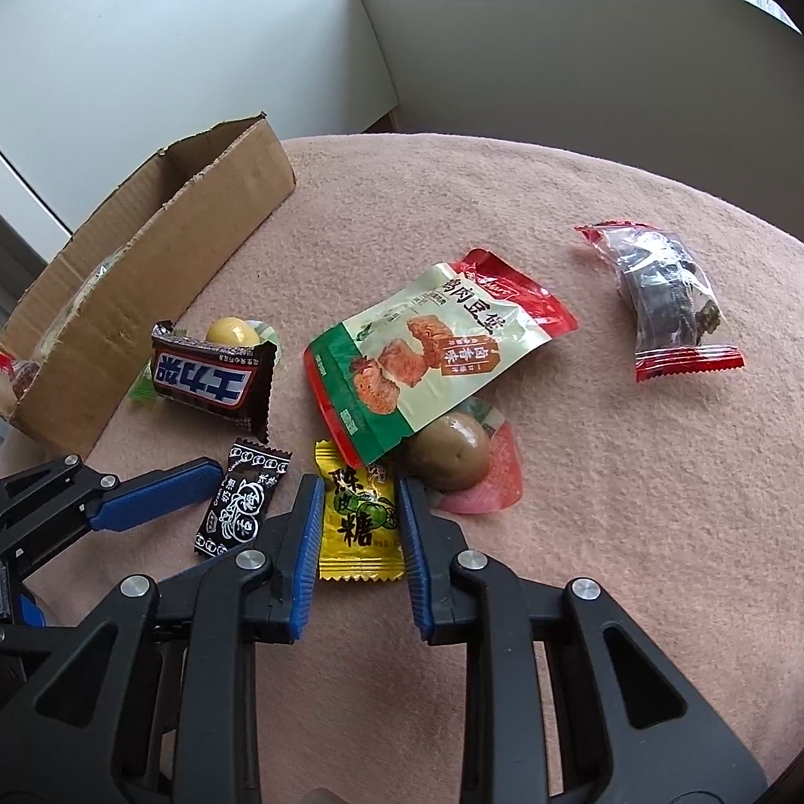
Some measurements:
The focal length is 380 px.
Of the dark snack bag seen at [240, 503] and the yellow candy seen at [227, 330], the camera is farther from the yellow candy.
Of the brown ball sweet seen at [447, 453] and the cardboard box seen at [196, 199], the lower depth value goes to the brown ball sweet.
